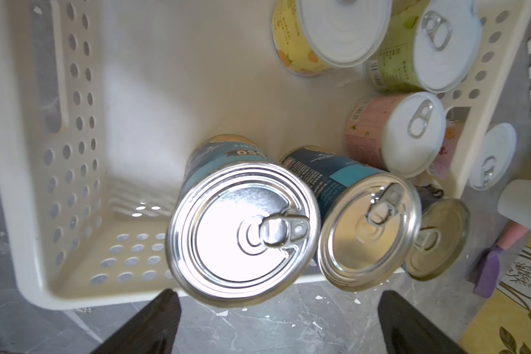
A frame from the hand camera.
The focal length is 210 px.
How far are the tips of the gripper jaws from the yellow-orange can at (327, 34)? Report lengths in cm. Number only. 16.5
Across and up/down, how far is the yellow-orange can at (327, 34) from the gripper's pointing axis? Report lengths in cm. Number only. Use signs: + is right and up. [3.7, 10.9]
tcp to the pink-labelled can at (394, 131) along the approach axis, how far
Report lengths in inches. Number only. 5.1
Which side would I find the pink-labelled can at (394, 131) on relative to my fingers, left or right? right
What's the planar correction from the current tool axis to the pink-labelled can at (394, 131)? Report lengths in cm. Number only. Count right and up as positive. [10.9, 4.0]
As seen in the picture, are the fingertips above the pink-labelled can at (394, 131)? no
